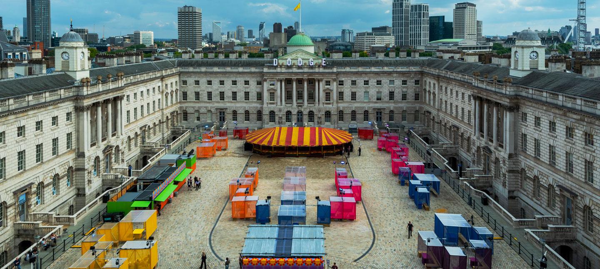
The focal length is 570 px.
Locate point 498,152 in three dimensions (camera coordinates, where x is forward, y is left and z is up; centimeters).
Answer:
(6150, -2151, -198)

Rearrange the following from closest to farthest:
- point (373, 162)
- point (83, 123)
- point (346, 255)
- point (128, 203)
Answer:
1. point (346, 255)
2. point (128, 203)
3. point (83, 123)
4. point (373, 162)

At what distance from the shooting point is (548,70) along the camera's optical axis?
63031 millimetres

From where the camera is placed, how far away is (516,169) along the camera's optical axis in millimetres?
58312

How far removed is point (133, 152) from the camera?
259 ft

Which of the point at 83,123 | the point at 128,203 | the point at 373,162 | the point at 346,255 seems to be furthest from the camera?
the point at 373,162

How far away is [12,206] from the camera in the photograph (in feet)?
157

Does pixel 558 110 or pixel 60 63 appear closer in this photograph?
pixel 558 110

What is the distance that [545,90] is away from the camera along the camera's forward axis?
52062mm

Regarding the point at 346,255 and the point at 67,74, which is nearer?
the point at 346,255

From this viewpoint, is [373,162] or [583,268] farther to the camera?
[373,162]

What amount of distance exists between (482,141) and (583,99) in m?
23.1

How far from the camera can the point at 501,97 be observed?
60281mm

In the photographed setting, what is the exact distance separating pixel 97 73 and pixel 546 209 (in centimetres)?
5461

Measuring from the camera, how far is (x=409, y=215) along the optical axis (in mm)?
52188

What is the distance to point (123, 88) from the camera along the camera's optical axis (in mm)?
72250

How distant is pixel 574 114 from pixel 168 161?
44.3 meters

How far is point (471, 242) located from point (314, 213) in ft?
54.6

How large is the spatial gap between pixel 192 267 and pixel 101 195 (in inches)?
819

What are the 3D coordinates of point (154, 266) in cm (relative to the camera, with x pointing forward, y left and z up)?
(3969, 1013, -922)

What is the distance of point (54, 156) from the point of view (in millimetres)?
55531

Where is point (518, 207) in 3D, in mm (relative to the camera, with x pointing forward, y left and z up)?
(58438, -22408, -7491)

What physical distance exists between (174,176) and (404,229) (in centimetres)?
2593
